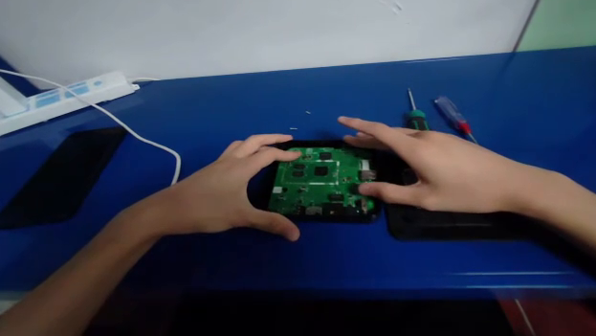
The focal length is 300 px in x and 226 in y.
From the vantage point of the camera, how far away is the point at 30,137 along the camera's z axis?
1.594 ft

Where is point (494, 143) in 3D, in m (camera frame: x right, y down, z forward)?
(0.479, -0.075, 0.721)

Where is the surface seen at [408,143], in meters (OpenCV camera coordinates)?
(0.091, -0.026, 0.246)

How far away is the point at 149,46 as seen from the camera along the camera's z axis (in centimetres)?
45.8

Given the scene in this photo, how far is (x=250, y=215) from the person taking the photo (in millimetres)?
276

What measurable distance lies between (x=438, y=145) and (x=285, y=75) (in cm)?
35.4

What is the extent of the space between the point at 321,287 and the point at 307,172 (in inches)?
4.93

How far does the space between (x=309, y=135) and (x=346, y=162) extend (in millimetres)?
68

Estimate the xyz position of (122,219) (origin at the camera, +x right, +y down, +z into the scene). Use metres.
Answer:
(-0.128, 0.045, 0.253)

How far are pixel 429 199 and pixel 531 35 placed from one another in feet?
1.459

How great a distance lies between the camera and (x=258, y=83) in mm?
494

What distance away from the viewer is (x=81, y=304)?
24.6 cm

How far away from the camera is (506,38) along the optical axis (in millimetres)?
420

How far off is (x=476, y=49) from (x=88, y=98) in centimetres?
67.1

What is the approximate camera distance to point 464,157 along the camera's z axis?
9.29 inches

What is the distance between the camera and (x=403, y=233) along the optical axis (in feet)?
0.945

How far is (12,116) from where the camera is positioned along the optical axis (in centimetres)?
46.9
